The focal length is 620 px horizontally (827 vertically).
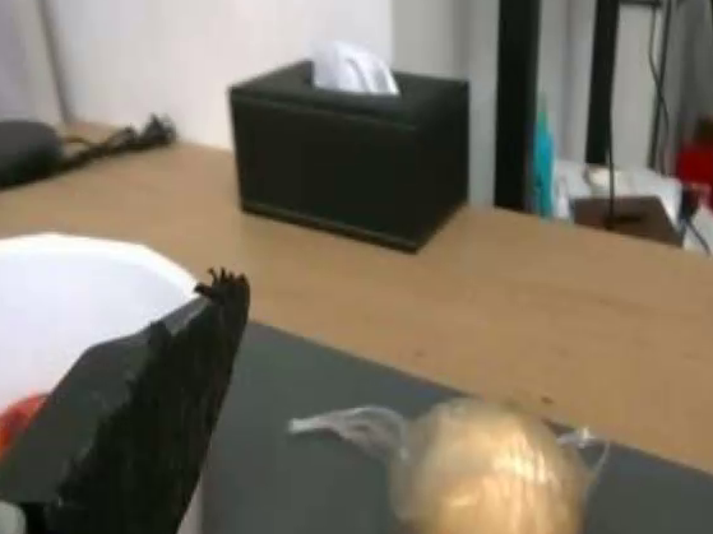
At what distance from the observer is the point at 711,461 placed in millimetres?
317

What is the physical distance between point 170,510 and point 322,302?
0.402m

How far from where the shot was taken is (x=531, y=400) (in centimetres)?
37.9

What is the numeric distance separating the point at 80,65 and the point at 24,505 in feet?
3.032

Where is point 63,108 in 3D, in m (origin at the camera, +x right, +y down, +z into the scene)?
(-0.403, -0.165, 0.949)

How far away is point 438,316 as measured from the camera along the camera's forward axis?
46.7cm

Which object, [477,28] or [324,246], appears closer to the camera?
[324,246]

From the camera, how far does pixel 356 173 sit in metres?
0.562

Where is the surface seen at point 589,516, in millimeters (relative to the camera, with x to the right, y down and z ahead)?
(120, 96, 301)

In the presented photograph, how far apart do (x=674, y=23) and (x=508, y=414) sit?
5.047 feet

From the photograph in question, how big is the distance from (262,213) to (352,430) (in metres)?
0.301

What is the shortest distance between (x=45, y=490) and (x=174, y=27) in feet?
2.568

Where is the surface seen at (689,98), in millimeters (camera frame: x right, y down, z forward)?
(1277, -491, 2222)

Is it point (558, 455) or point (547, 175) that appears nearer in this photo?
point (558, 455)

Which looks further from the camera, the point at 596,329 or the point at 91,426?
the point at 596,329

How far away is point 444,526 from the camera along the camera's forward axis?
0.841 ft

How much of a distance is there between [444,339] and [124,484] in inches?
14.41

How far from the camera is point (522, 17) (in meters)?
0.696

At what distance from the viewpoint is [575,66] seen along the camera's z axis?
128.3 centimetres

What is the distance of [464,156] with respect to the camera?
24.36 inches

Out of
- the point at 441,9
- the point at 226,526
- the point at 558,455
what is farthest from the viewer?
the point at 441,9

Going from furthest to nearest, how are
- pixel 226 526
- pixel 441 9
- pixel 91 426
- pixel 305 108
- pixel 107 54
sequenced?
pixel 107 54, pixel 441 9, pixel 305 108, pixel 226 526, pixel 91 426

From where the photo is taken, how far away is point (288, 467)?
1.174ft
